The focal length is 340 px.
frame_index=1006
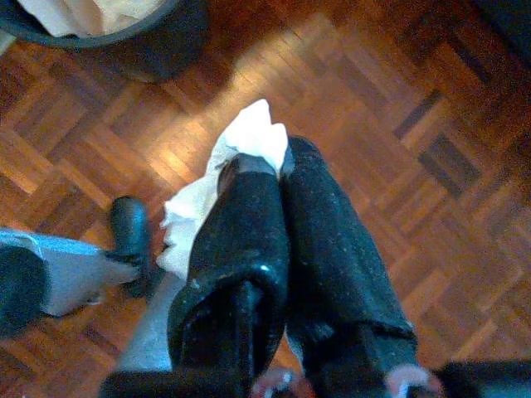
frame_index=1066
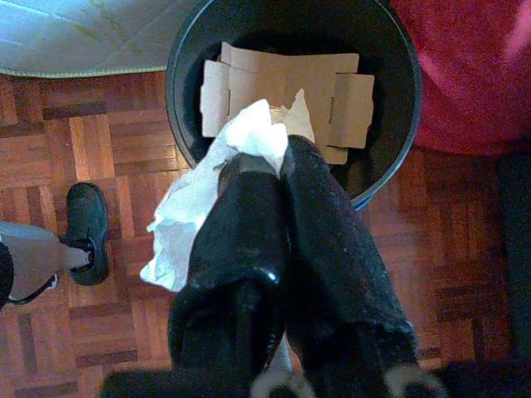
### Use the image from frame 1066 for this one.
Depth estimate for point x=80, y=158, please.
641 millimetres, roughly.

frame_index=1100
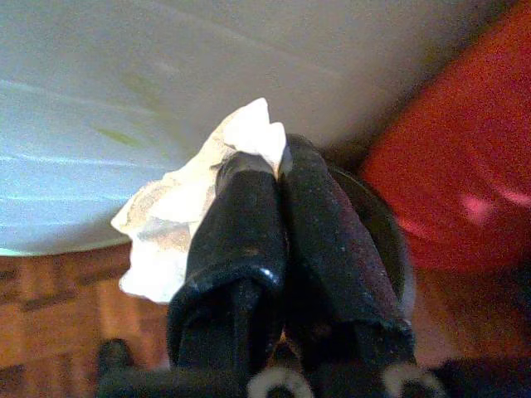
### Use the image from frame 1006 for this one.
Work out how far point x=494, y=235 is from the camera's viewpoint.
Maybe 735 millimetres.

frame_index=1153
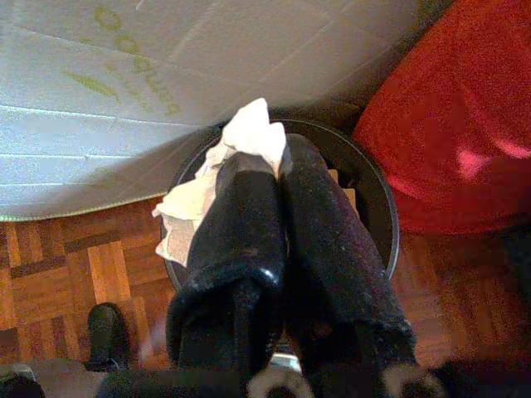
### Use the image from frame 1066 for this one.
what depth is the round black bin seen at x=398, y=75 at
Looks like 405 millimetres.

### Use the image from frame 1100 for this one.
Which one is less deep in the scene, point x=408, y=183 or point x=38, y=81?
Point x=38, y=81 is nearer.

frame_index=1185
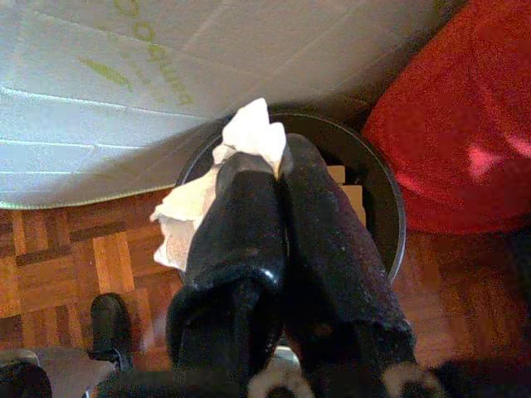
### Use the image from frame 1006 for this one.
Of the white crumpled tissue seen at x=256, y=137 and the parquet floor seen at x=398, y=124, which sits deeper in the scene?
The parquet floor is the farther one.

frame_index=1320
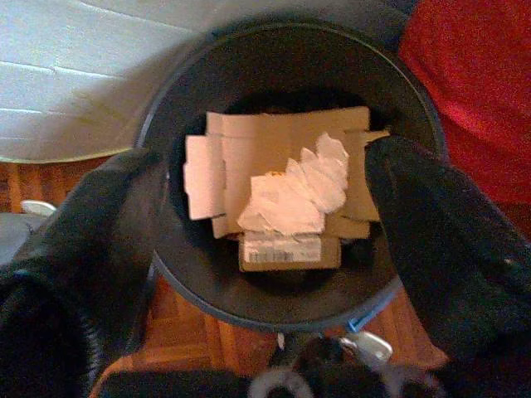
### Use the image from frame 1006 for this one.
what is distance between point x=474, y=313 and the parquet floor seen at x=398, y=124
Approximately 457 millimetres.

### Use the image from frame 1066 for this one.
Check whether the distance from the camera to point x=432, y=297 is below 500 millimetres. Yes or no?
no

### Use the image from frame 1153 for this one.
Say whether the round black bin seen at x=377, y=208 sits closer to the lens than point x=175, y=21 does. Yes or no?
no

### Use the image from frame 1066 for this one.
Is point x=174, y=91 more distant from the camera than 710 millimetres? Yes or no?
no

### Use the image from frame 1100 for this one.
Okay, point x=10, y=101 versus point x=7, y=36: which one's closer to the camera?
It looks like point x=7, y=36 is nearer.

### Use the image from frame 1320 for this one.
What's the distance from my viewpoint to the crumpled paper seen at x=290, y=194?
That's 404 millimetres.

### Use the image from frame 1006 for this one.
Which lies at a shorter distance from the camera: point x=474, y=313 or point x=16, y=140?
I'd say point x=16, y=140.

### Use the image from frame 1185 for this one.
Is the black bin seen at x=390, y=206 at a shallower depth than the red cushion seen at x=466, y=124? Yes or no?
no

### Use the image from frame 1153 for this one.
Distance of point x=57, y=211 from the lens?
610 millimetres, roughly.

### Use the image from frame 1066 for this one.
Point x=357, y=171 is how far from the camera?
Estimated at 440 millimetres.

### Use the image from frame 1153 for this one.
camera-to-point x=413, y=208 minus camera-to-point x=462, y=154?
The gap is 181 millimetres.

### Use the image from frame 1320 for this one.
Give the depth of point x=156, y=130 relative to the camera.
The depth is 330 millimetres.

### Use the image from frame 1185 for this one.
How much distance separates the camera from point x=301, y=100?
Its depth is about 417 millimetres.

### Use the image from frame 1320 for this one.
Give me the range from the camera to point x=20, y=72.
312 millimetres or so.

